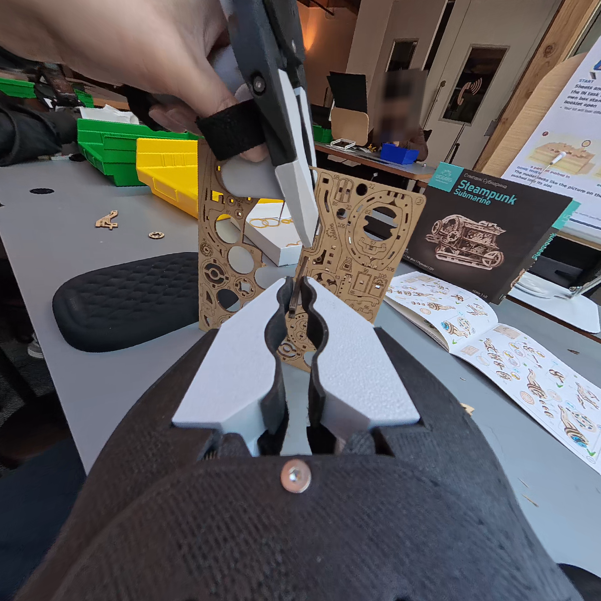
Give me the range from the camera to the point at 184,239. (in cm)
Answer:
The range from the camera to the point at 184,239 is 42.3 centimeters.
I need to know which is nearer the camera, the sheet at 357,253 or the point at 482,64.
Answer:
Comparing the sheet at 357,253 with the point at 482,64, the nearer to the camera is the sheet at 357,253.
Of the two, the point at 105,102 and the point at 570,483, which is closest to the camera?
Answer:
Comparing the point at 105,102 and the point at 570,483, the smaller distance from the camera belongs to the point at 570,483.
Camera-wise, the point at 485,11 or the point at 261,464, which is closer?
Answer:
Out of the point at 485,11 and the point at 261,464, closest to the camera is the point at 261,464.
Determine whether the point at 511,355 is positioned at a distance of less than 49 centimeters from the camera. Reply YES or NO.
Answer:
YES
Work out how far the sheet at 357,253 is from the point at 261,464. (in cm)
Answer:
The straight-line distance between the sheet at 357,253 and the point at 261,464 is 15.7 centimeters.
